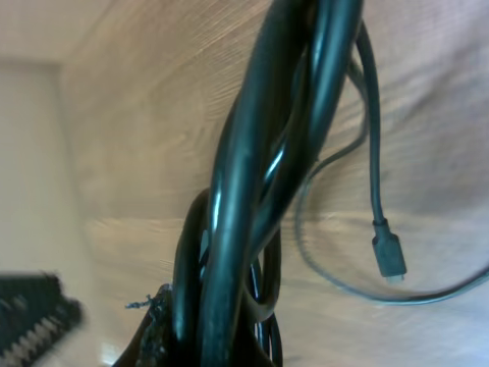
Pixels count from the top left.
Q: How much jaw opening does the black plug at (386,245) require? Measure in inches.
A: 0.8 inches
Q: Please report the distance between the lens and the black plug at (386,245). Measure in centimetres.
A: 27.5 centimetres
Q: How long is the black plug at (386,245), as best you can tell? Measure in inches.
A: 2.1 inches
